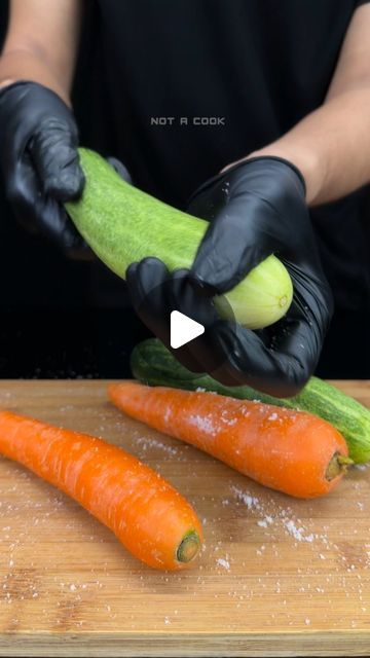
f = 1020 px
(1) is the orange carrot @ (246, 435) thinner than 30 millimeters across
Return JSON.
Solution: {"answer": false}
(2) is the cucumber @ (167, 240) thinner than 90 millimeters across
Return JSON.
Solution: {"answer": true}
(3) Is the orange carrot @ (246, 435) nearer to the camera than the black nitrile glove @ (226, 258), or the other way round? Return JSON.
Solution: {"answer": "black nitrile glove"}
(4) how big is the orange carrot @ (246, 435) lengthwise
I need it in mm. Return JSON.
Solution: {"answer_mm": 189}
